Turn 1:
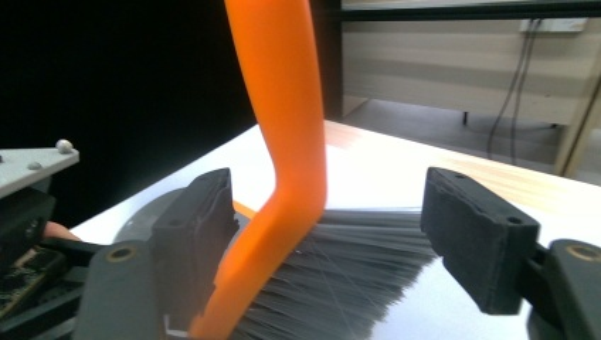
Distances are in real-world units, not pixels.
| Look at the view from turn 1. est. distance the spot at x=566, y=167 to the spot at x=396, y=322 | 4.6 feet. |
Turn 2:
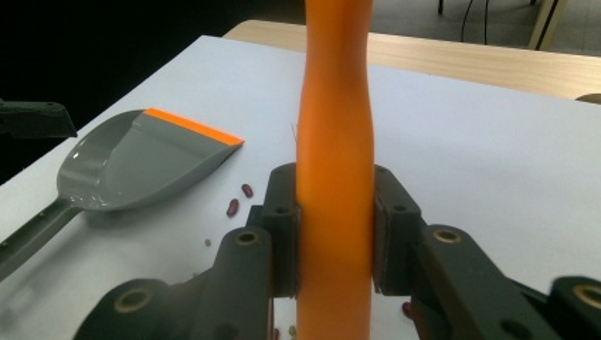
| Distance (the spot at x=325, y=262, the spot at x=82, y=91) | 2.7 feet. |
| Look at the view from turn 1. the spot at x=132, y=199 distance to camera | 1.4 feet. |
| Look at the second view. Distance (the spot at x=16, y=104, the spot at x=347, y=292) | 0.8 feet. |
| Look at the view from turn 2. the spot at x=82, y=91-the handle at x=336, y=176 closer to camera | The handle at x=336, y=176. |
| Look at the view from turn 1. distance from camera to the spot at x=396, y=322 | 0.8 feet. |
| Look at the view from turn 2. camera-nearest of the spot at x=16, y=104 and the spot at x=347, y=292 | The spot at x=347, y=292. |
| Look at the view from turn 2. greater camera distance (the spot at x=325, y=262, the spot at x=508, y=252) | The spot at x=508, y=252. |
